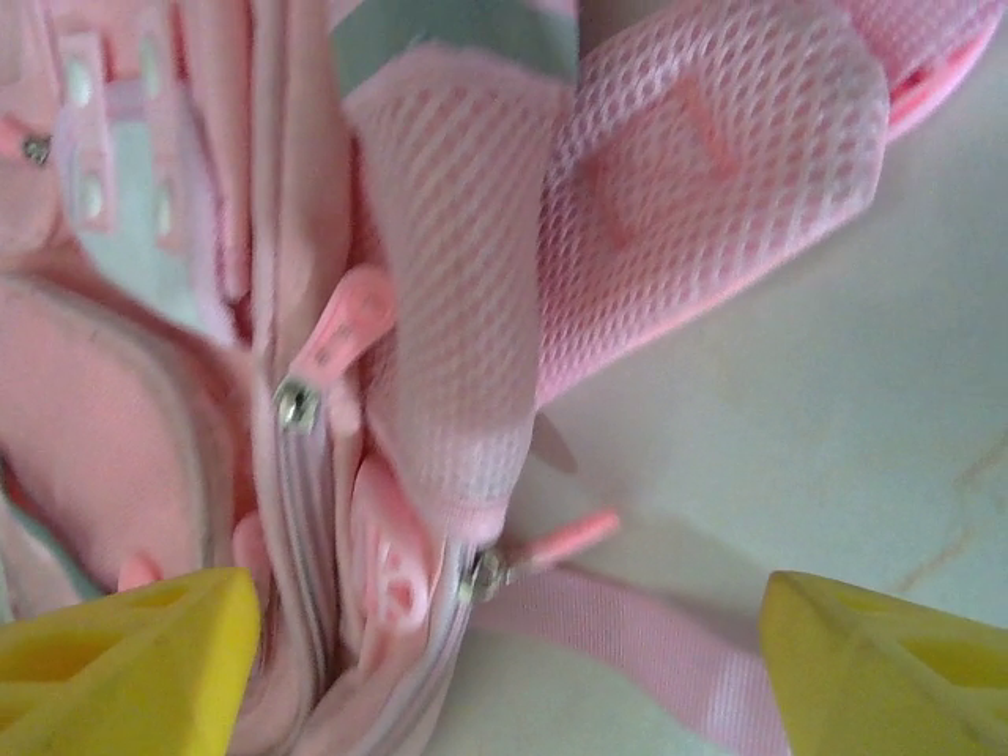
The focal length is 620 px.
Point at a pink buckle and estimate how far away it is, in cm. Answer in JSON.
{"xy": [85, 71], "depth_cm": 18.5}
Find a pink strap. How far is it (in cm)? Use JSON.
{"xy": [712, 684], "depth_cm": 14.9}
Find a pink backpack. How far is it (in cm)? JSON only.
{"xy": [320, 240], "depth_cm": 12.5}
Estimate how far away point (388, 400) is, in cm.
12.6
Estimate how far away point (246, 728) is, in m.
0.195
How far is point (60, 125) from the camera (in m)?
0.206
